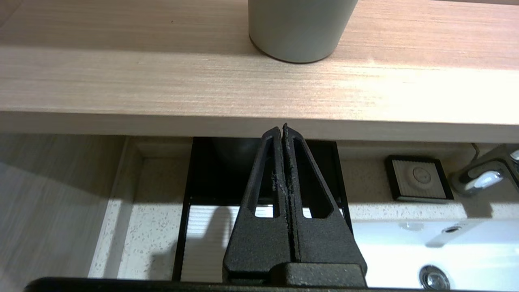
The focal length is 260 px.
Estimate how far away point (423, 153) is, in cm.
46.9
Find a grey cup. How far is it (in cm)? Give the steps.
Location: (296, 26)
Endpoints: (249, 31), (343, 31)
Apparent span = 343 - 249 = 94 px
True span ≈ 6.0 cm
Depth = focal length · true span / apparent span = 260 · 6.0 / 94 = 16.6 cm
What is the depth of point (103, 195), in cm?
34.2
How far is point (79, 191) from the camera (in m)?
0.289
